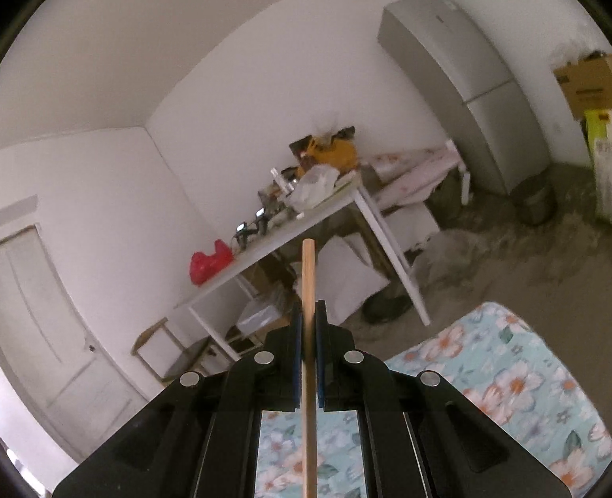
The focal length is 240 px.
Where along the depth axis is the point at column 242, row 71, counting from the camera? About 1.75m.
For this image, determine the depth of the point at column 252, row 296. Roughly 1.70m.
Locate a red bag and estimate the distance from the camera (m). If it isn't there, say NOT_FOUND. column 208, row 261, 1.25m
Point to the grey fridge. If it isn't there, say NOT_FOUND. column 471, row 89
Determine whether the point at column 416, row 242 is positioned farther from the camera than the white table at column 273, row 240. If it isn't there, say NOT_FOUND. Yes
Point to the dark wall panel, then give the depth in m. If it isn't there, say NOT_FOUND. NOT_FOUND
